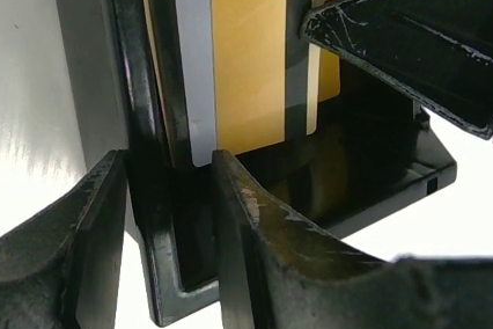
Based on this wrist cam shot, is the black box at [110, 26] left of where the TCP is now? (yes/no)
Yes
Determine the axial distance between the fingertips and the black box at [110, 26]. (Unit: inches) Just the number.
0.4
